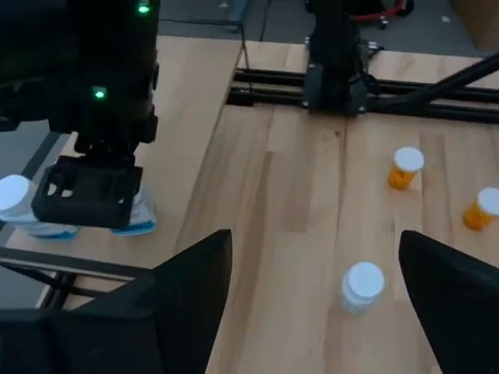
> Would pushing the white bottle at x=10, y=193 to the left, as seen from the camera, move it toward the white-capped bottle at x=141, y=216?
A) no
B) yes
A
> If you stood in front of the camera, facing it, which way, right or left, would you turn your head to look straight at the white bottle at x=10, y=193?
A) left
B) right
B
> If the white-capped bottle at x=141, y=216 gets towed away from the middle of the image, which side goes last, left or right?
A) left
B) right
B
